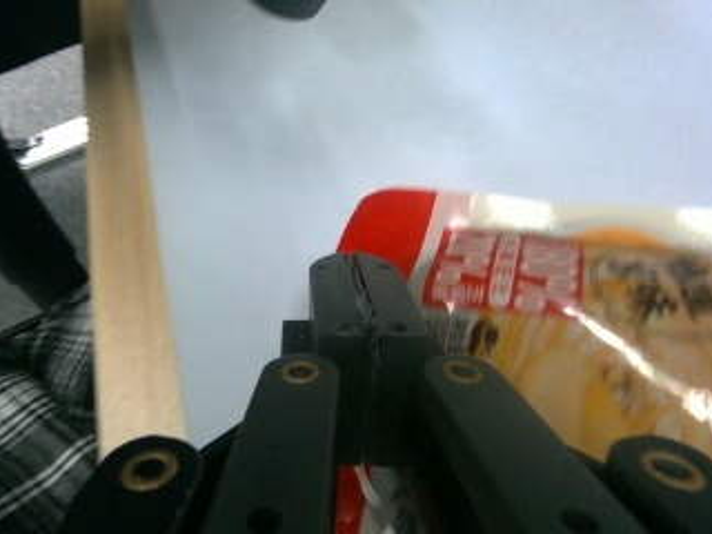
How far away does the surface at 54,232 sit from the point where this was shot in inches? 15.1
quick q: the surface at 305,205 farther from cam than the surface at 5,174? No
Please report the distance between the lens and the surface at 87,386. I need it in inches. 9.0
camera to the surface at 450,167 distance pls
I need it in inches. 5.2
Is the surface at 457,112 less than 10 inches out from the lens? Yes
